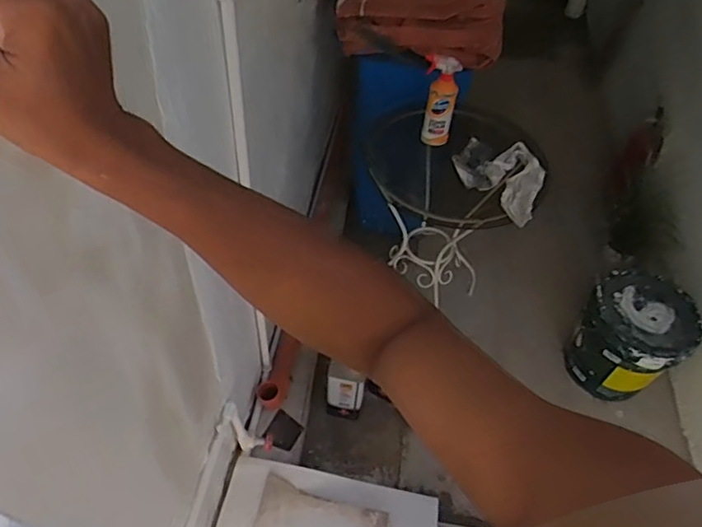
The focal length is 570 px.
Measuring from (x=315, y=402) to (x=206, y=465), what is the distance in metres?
0.417

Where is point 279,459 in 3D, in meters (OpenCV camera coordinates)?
(-0.188, 0.516, 1.494)

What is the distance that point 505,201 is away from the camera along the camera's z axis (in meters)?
1.387

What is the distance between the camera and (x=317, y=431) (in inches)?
63.13

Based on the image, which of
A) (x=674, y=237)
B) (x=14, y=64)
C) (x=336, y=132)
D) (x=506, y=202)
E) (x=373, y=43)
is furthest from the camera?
(x=674, y=237)

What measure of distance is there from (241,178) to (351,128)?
78.7cm

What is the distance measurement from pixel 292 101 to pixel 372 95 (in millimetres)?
272

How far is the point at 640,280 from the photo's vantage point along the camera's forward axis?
1.632 meters

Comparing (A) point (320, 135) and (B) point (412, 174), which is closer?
(B) point (412, 174)

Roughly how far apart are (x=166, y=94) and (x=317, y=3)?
1.057m

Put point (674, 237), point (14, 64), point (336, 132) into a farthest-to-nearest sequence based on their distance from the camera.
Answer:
point (674, 237) → point (336, 132) → point (14, 64)

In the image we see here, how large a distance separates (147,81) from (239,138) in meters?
0.338

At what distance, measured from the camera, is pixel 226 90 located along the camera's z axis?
911mm

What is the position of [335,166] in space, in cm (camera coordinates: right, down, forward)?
(-5.1, -32.4, 189.4)

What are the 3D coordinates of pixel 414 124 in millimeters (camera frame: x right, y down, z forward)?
(179, -388, 1583)

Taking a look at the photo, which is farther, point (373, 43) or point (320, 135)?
point (320, 135)

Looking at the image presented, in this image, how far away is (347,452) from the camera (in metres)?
1.592

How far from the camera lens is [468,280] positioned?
195.3 cm

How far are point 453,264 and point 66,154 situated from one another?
158.1cm

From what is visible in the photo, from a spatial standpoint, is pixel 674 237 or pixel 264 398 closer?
pixel 264 398

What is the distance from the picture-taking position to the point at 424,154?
5.427ft

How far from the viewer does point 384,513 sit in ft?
4.722

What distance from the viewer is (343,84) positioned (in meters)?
1.700
